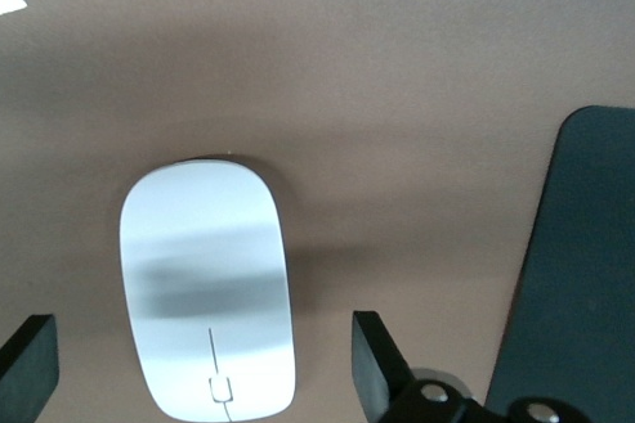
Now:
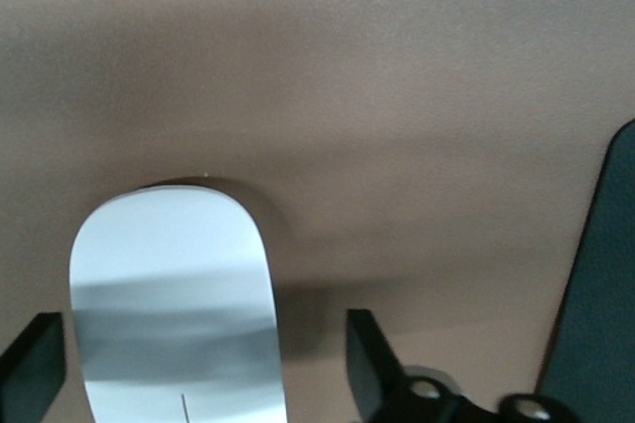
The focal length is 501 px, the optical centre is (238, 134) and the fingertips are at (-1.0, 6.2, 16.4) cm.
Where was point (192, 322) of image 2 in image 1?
[217, 271]
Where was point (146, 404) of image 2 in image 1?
[180, 337]
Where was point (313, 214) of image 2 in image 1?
[317, 185]
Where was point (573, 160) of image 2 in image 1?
[530, 142]
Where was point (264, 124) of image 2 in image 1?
[277, 111]
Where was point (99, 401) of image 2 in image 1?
[142, 335]
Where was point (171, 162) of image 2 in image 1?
[201, 141]
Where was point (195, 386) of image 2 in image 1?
[219, 323]
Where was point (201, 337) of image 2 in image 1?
[225, 284]
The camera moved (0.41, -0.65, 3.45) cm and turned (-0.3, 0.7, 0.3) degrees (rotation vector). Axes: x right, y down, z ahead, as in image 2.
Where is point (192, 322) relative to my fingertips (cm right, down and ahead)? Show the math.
Match in image 1: (217, 271)
Lens distortion: small
Without the rotation = (217, 271) rotated by (0.3, -0.7, -0.3) degrees = (212, 268)
Parallax in y = 268 − 322 = -54 px
Pixels from centre = 268 − 134 = 134 px
Depth = (focal length × move down − pixels from centre × move ahead) ÷ parallax = (501 × (-0.65) − 134 × 3.45) ÷ (-54) = (-325.65 − 462.3) ÷ (-54) = -787.95 ÷ (-54) = 14.6 cm
Right of the camera = (x − centre x) × depth ÷ focal length = (192 − 238) × 14.6 ÷ 501 = -1.3 cm
Down from the camera = (y − centre y) × depth ÷ focal length = (322 − 134) × 14.6 ÷ 501 = 5.5 cm
Offset = (right, down, depth) − fingertips = (-1.3, 5.5, 14.6) − (-1.0, 6.2, 16.4) = (-0.3, -0.7, -1.8) cm
If I closed now, would that point be between the fingertips? yes
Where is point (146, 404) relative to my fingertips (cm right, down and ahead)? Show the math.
Match in image 1: (180, 337)
Lens distortion: small
Without the rotation = (180, 337) rotated by (0.3, -0.7, -0.3) degrees = (175, 335)
Parallax in y = 335 − 404 = -69 px
Pixels from centre = 335 − 134 = 201 px
Depth = (focal length × move down − pixels from centre × move ahead) ÷ parallax = (501 × (-0.65) − 201 × 3.45) ÷ (-69) = (-325.65 − 693.45) ÷ (-69) = -1019.1 ÷ (-69) = 14.8 cm
Right of the camera = (x − centre x) × depth ÷ focal length = (146 − 238) × 14.8 ÷ 501 = -2.7 cm
Down from the camera = (y − centre y) × depth ÷ focal length = (404 − 134) × 14.8 ÷ 501 = 8.0 cm
Offset = (right, down, depth) − fingertips = (-2.7, 8.0, 14.8) − (-1.0, 6.2, 16.4) = (-1.7, 1.8, -1.6) cm
If I closed now, would that point be between the fingertips? maybe
